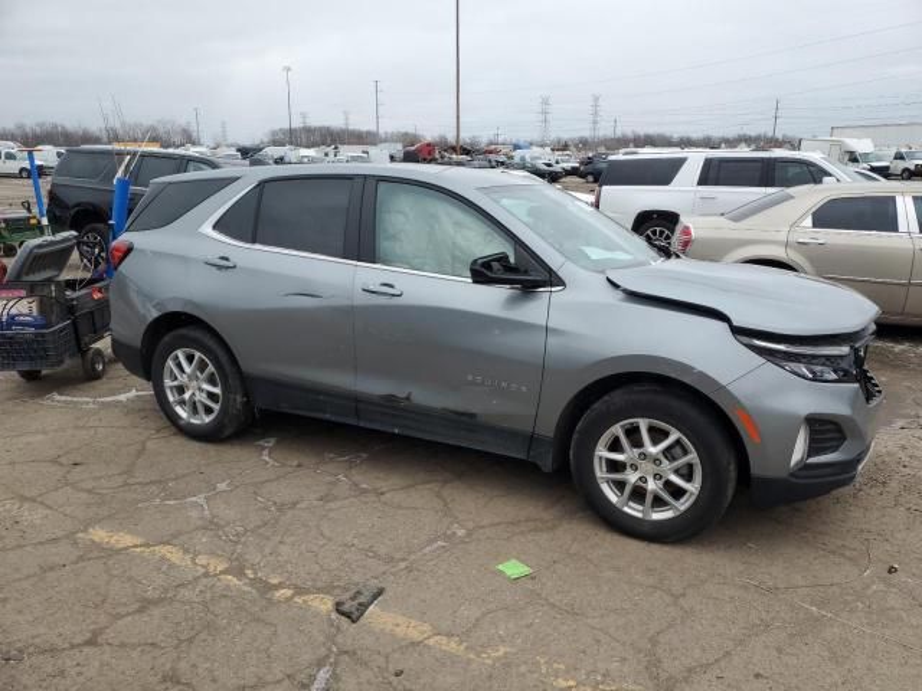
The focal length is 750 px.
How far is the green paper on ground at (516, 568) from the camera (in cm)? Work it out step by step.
Endpoints: (496, 567), (532, 571)
True size ≈ 16.5 cm
Size in pixels = sqrt((532 - 496)^2 + (571 - 567)^2) = 36 px
Distance from the camera = focal length * true size / size in pixels = 750 * 16.5 / 36 = 343.8 cm
